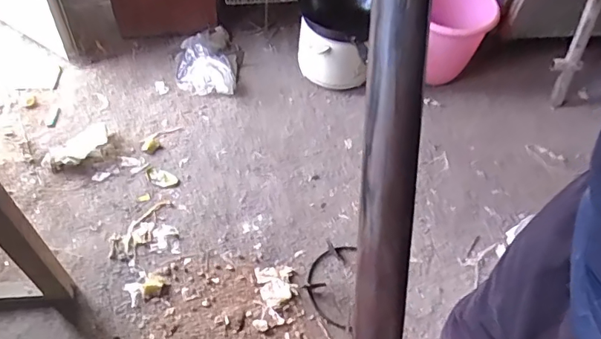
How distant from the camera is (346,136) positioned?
1486 mm

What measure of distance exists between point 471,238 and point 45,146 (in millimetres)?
1226

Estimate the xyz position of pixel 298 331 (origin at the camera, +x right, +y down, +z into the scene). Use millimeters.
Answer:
(-7, 378, 1125)

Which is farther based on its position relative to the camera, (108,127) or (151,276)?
(108,127)

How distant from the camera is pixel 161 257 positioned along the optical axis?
119.0 cm

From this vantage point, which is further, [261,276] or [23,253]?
[261,276]

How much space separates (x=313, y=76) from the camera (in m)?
1.50

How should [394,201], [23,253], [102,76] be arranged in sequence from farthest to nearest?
[102,76], [23,253], [394,201]

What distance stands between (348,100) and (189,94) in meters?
0.49

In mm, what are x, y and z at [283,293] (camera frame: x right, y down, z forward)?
(-43, 301, 1171)

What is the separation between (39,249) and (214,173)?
1.702 ft

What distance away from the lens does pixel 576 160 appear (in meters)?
1.50

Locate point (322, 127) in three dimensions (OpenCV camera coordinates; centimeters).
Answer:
(6.1, -12.4, 147.3)

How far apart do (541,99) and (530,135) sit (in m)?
0.14

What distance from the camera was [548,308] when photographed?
0.55 meters

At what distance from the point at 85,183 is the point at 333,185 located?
26.98 inches

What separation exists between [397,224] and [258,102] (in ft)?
4.02

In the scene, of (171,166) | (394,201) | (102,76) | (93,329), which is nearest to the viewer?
(394,201)

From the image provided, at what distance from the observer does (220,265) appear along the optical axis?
3.934ft

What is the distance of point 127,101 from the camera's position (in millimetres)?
1490

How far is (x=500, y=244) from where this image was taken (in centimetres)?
130.9

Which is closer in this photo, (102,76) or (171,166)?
(171,166)

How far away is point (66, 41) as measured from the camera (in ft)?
5.05
